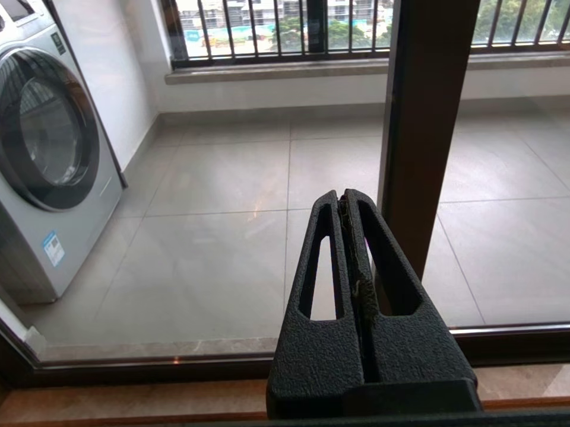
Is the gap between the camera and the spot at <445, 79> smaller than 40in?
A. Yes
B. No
A.
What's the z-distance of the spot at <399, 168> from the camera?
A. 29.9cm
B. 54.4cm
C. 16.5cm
B.
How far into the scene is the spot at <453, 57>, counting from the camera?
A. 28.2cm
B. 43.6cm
B.
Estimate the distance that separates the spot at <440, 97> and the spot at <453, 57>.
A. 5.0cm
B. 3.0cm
A.
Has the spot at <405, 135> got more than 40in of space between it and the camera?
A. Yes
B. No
B.
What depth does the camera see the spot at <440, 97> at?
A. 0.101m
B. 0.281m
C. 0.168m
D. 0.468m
D.
